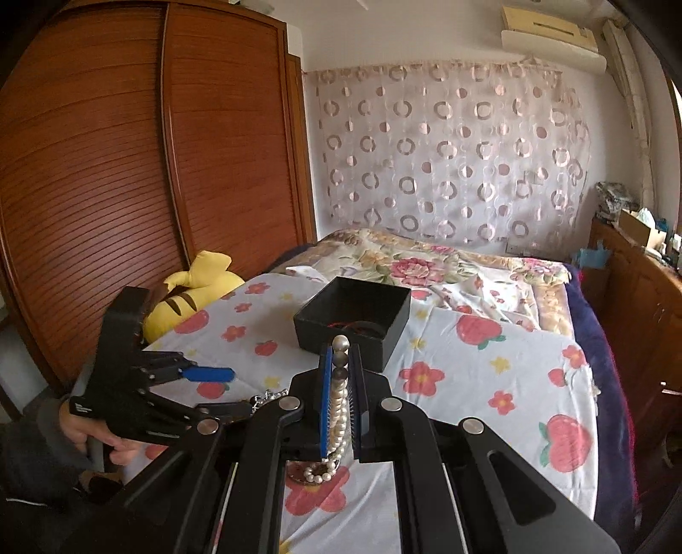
A straight line from the yellow plush toy located at (192, 294) to the box located at (354, 315) would be 57 cm long.
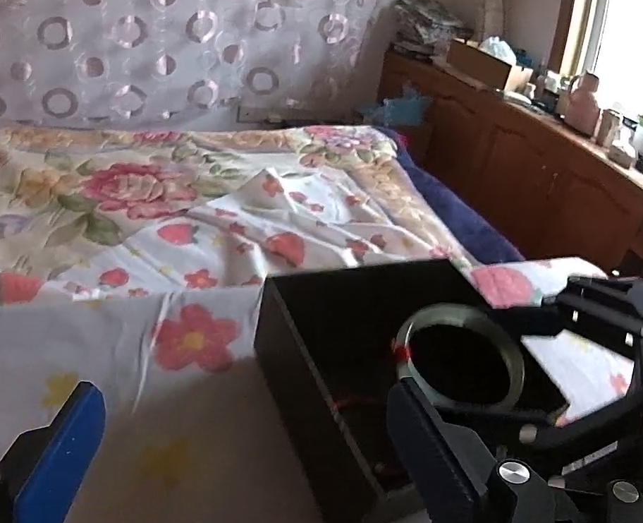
A straight line from the point at (66, 57) to the flower-and-strawberry print cloth located at (108, 497) would be 188 cm long.
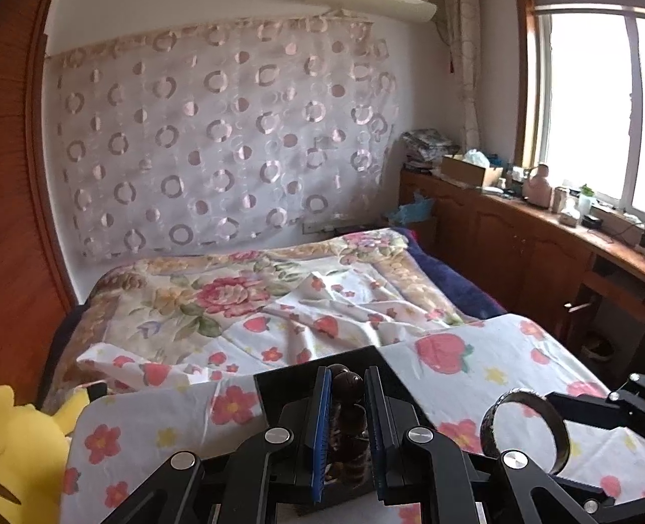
A straight line from the box located at (278, 384) to the beads located at (347, 425) would be 18 cm long.
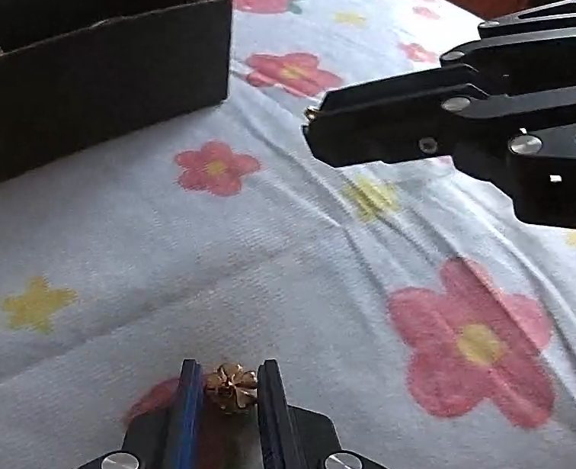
A straight line from the small gold flower-shaped earring located at (230, 388) to the point at (241, 460) would be 2 cm long.
